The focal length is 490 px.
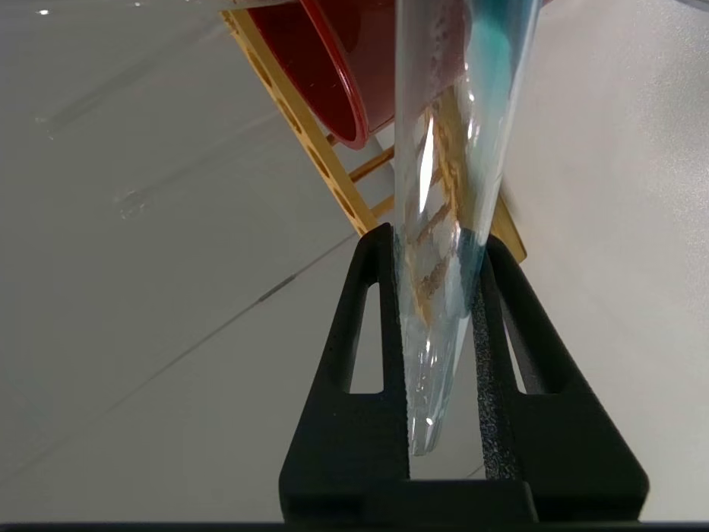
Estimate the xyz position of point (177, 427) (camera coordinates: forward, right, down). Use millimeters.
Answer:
(569, -199, 182)

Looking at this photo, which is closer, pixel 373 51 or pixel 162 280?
pixel 373 51

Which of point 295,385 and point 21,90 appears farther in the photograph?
point 295,385

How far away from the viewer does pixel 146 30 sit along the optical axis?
1.423ft

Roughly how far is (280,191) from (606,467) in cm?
47.6

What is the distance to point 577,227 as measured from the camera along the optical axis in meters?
0.256

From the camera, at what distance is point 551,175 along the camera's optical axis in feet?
0.809

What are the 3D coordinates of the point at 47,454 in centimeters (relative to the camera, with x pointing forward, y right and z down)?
(53.7, -32.1, 19.8)

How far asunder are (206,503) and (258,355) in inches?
7.93

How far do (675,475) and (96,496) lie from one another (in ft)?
1.897

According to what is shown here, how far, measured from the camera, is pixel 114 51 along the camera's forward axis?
0.436 m

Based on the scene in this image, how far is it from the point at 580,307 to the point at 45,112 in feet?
1.525

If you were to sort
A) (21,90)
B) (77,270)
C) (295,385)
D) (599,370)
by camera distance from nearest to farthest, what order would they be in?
(599,370) → (21,90) → (77,270) → (295,385)

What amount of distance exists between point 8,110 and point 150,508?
0.446 m

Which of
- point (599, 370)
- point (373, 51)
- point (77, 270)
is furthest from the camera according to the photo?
point (77, 270)

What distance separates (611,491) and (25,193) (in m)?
0.522

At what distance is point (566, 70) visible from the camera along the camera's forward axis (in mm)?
191

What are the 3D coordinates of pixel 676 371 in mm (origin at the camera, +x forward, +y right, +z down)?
(256, 177, 58)

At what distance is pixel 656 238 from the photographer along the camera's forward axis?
202mm

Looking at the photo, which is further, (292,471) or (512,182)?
(512,182)

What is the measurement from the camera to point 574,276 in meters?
0.296

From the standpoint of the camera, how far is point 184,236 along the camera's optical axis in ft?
1.663

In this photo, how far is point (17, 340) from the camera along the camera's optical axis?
49.5cm
